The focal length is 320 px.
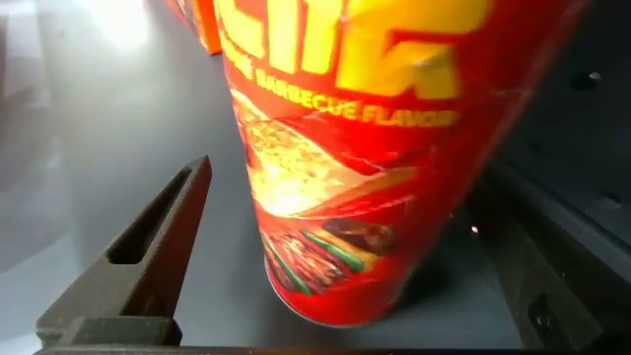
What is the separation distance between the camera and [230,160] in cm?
20.6

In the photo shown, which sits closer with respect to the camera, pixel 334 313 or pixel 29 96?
pixel 334 313

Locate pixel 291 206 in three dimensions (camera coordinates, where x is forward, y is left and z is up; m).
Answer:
(0.077, 0.005, -0.007)

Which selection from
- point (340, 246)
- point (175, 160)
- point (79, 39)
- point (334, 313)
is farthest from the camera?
point (79, 39)

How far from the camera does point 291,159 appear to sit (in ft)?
0.213

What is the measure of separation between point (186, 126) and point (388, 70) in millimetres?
208

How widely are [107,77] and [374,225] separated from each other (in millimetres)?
283

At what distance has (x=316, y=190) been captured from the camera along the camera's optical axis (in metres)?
0.068

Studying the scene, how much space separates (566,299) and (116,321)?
3.68 inches

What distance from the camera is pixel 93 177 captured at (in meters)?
0.193

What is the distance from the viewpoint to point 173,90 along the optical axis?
25.6 centimetres

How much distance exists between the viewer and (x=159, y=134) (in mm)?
220

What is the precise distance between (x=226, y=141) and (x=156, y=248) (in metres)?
0.147

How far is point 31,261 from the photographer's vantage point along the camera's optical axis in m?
0.157

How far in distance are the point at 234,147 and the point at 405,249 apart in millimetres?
157

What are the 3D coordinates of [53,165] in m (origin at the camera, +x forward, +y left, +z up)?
(0.198, 0.164, 0.007)

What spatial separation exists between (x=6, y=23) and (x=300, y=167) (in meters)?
0.426

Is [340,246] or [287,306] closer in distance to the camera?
[340,246]

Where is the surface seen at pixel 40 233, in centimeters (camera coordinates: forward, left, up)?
(16.7, 14.5, -3.0)

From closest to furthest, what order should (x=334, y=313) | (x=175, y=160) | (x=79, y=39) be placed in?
1. (x=334, y=313)
2. (x=175, y=160)
3. (x=79, y=39)

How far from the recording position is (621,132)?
0.261 feet

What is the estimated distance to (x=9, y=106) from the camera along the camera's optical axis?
0.233 m

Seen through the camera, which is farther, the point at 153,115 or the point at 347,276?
the point at 153,115
